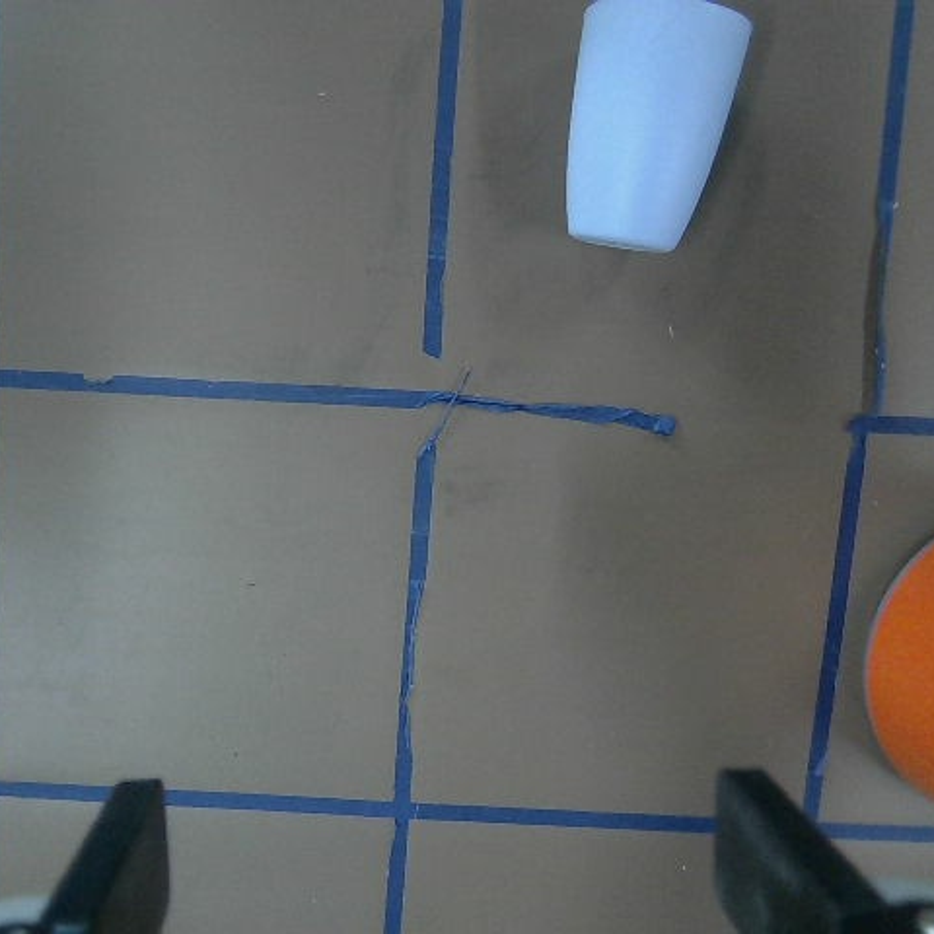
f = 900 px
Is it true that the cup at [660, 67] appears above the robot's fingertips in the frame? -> Yes.
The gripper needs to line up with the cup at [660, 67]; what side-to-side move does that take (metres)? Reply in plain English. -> The TCP must translate sideways to align with the cup at [660, 67], by 0.117 m to the right.
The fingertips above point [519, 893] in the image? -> Yes.
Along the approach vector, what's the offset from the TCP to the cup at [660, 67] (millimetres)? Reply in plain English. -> The approach-axis offset between the TCP and the cup at [660, 67] is 267 mm.
